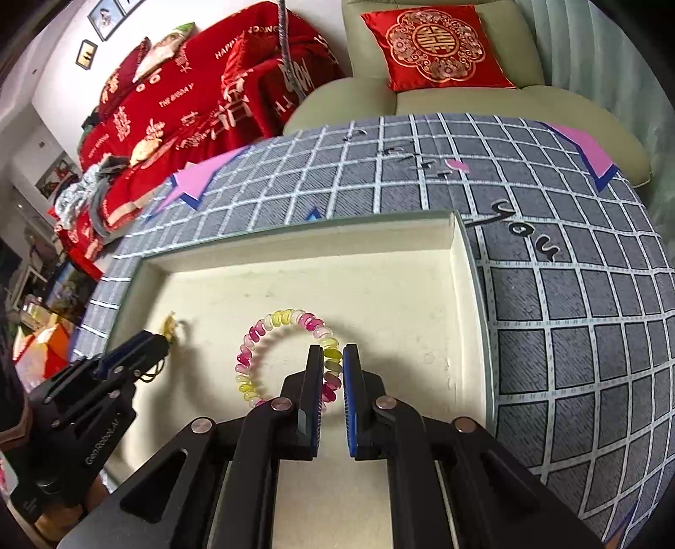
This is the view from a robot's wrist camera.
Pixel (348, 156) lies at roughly 24.7 centimeters from the camera.
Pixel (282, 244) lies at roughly 17.8 centimeters from the camera.
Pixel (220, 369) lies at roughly 16.1 centimeters from the camera.
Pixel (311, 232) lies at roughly 16.4 centimeters from the camera.
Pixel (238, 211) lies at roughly 25.2 centimeters from the camera.
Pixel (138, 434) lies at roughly 15.1 centimeters from the camera.
